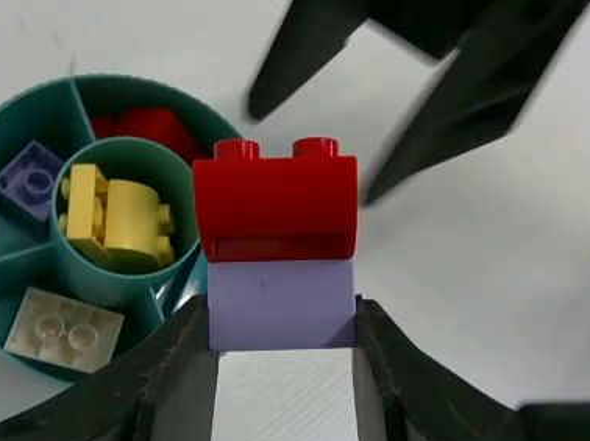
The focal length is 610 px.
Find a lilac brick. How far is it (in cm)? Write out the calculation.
Location: (278, 303)
Edges: (210, 306), (355, 303)
Apparent size = sqrt((355 - 210)**2 + (306 - 303)**2) = 145 px
Real size ~ 3.1 cm
Depth = focal length * real size / apparent size = 610 * 3.1 / 145 = 13.0 cm
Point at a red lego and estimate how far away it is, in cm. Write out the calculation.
Location: (264, 209)
Edges: (196, 201), (356, 198)
Apparent size = sqrt((356 - 196)**2 + (201 - 198)**2) = 160 px
Real size ~ 3.1 cm
Depth = focal length * real size / apparent size = 610 * 3.1 / 160 = 11.8 cm
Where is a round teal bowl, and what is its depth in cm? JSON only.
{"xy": [14, 256], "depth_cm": 25.2}
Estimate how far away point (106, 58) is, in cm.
39.1
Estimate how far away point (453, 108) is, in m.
0.199
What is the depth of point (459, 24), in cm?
23.6
